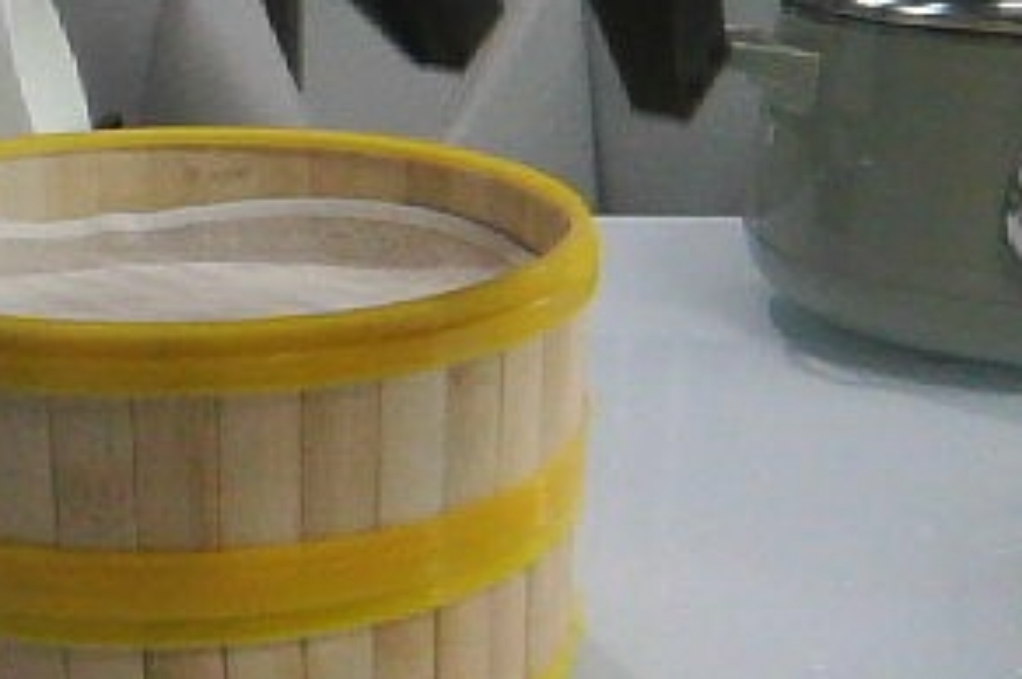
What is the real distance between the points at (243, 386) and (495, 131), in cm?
72.4
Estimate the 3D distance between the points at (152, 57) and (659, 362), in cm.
46.0
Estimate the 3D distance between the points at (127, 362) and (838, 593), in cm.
27.5
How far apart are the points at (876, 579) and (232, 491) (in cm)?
26.4
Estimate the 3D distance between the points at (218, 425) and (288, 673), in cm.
6.2
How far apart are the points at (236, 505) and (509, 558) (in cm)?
8.2
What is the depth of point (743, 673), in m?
0.486
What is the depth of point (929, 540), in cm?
56.8
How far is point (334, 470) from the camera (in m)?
0.371
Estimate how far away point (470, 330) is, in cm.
37.6
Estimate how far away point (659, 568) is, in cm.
54.8
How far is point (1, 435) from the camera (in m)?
0.364
